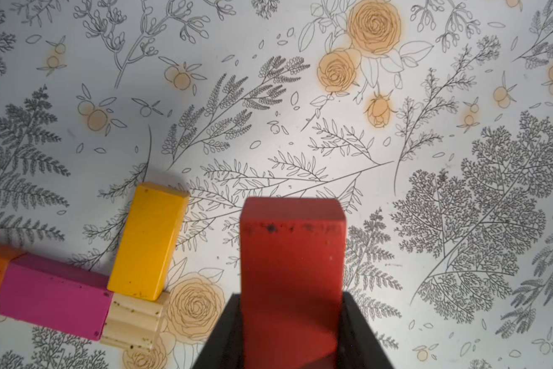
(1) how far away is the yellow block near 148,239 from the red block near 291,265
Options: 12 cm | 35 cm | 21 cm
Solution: 12 cm
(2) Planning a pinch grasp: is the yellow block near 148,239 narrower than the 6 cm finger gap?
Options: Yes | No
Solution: Yes
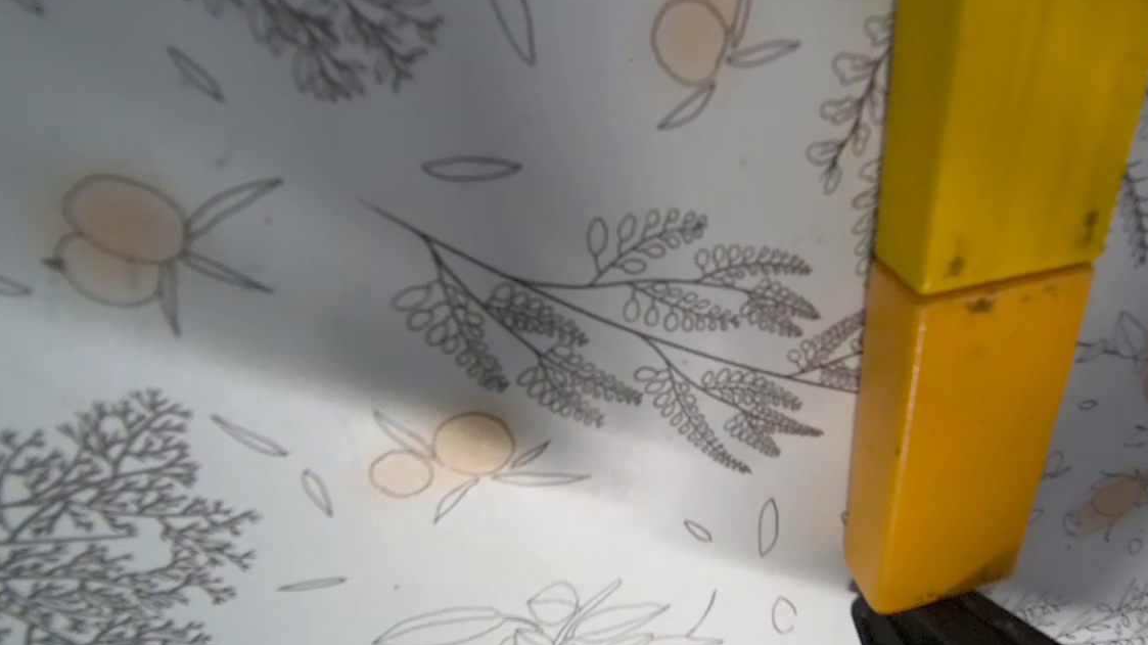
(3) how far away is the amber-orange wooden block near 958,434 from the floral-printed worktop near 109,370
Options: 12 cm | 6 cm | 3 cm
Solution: 12 cm
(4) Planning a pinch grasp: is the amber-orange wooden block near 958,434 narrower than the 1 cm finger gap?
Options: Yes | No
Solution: No
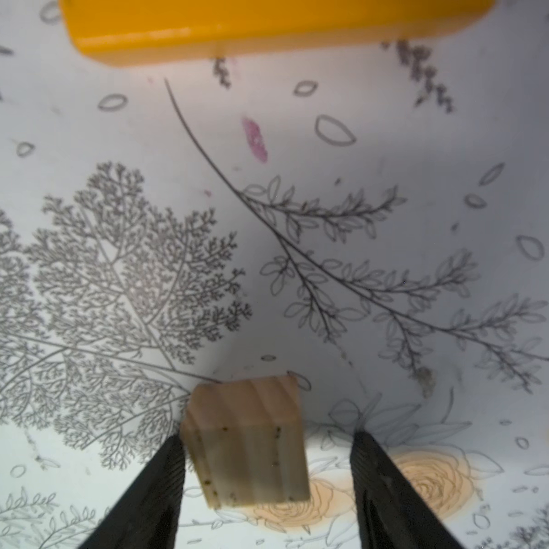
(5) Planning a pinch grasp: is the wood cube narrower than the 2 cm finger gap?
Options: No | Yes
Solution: No
